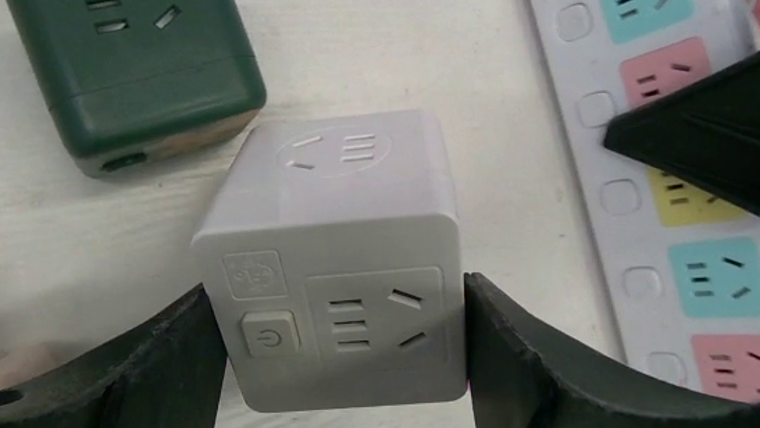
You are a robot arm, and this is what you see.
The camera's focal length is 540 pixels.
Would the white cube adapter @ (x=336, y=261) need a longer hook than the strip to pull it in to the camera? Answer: no
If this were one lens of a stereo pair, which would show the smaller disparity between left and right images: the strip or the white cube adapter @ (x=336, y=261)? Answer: the strip
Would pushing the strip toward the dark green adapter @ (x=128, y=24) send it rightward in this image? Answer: no
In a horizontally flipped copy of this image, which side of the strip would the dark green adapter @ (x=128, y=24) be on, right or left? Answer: right
